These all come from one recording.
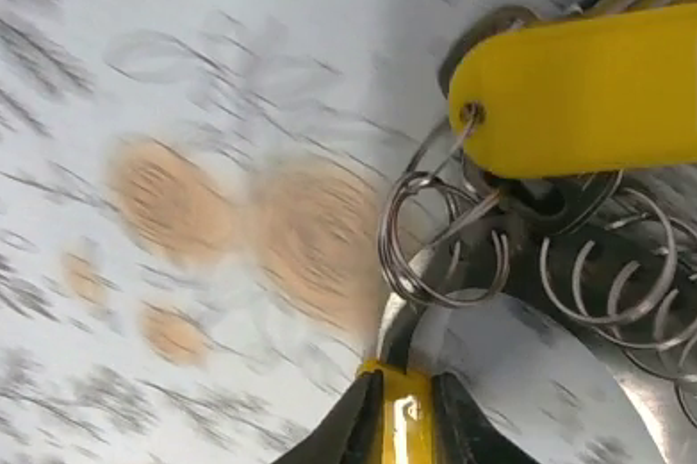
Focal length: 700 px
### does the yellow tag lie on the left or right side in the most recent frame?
right

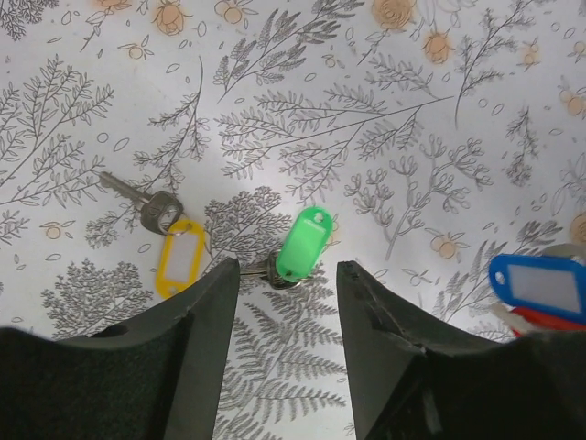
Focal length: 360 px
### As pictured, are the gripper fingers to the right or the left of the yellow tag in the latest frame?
right

